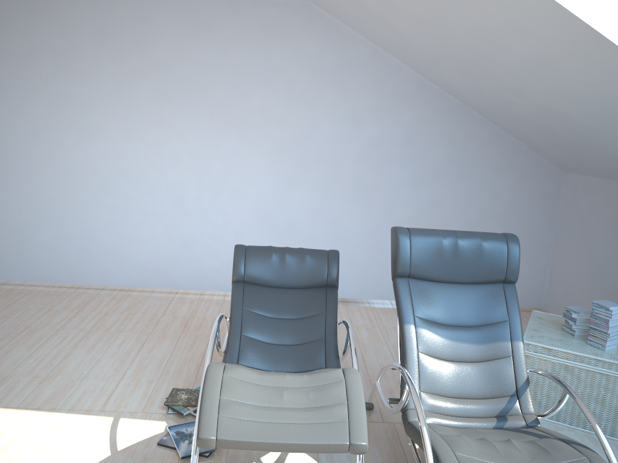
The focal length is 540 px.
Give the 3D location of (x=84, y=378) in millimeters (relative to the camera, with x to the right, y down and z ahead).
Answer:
(-1534, 1007, 3651)

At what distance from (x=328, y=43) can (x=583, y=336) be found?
335 centimetres

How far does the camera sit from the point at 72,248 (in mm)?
5395

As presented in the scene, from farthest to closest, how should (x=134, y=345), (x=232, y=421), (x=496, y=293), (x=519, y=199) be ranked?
(x=519, y=199) → (x=134, y=345) → (x=496, y=293) → (x=232, y=421)

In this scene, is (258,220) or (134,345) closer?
(134,345)

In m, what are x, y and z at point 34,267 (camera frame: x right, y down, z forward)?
(-2.78, 0.36, 5.42)

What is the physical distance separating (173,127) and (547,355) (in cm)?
380

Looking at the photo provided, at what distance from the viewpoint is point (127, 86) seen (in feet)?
16.7

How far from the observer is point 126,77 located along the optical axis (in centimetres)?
509

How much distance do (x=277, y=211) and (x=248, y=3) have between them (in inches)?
78.2

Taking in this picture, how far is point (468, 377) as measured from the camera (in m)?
2.86

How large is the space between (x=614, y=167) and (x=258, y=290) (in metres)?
2.98

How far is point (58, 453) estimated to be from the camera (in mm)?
2851

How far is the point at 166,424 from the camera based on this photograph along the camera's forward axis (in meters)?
3.18

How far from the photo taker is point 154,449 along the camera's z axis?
9.64 feet

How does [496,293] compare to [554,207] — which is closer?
[496,293]

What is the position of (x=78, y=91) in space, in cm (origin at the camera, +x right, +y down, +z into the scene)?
(-219, -133, 509)

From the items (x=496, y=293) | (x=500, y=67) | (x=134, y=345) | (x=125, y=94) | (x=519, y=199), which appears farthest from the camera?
(x=519, y=199)

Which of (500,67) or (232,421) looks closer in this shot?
(232,421)

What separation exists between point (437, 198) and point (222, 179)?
2169mm

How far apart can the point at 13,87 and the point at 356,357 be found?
4.29 meters

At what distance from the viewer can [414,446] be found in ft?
8.52

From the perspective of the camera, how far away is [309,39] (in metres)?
5.08
